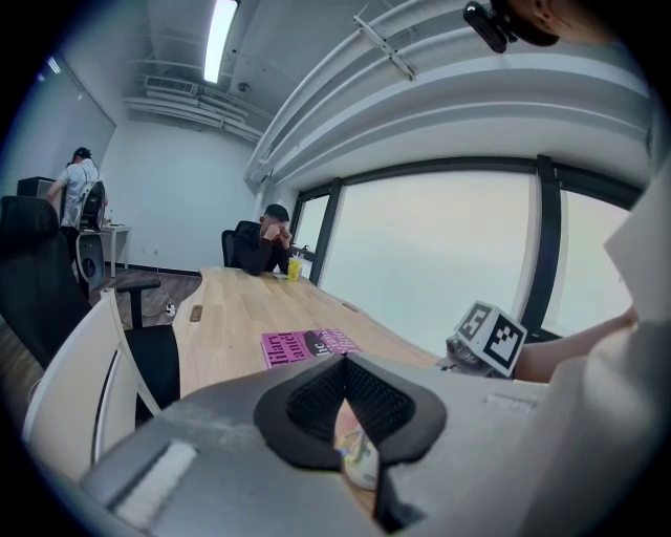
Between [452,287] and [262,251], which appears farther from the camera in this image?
[262,251]

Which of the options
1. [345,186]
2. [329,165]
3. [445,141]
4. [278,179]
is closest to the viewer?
[445,141]

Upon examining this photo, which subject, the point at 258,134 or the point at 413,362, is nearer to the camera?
the point at 413,362

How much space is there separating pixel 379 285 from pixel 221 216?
9.382ft

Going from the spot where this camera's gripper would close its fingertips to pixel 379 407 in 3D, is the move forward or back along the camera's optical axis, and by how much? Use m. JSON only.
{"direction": "back", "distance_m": 0.042}

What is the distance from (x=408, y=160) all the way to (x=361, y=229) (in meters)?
0.648

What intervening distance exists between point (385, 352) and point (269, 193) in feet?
9.738

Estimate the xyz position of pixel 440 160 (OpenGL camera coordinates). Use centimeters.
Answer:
(65.4, 69.4, -78.5)

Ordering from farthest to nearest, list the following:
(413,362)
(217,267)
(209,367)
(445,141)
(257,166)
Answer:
(257,166) > (217,267) > (445,141) > (413,362) > (209,367)

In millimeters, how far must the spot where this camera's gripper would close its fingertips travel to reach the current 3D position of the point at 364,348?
417

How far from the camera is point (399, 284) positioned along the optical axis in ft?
3.348

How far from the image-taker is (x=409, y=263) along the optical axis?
0.984 metres

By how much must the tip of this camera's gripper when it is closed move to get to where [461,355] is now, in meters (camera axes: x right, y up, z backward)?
(0.164, -0.065, -0.061)

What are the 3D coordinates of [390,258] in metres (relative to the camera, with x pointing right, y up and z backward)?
(0.374, 0.079, -1.093)

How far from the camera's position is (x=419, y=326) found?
88.1 centimetres

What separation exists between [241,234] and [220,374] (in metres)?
1.007

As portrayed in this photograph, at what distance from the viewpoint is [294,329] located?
19.06 inches

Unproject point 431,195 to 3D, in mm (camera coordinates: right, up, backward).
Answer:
(611, 486, -893)

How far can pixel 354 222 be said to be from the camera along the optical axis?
139.6 cm

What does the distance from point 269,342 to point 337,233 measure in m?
1.346

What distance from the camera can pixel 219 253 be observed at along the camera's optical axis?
247.9cm

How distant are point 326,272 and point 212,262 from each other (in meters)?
2.310

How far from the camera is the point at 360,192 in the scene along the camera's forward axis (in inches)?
54.48

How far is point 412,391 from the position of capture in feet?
0.195

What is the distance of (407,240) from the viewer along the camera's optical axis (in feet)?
3.310

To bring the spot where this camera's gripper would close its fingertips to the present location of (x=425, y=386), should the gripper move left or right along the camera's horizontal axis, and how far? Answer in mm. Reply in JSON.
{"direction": "right", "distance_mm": 34}
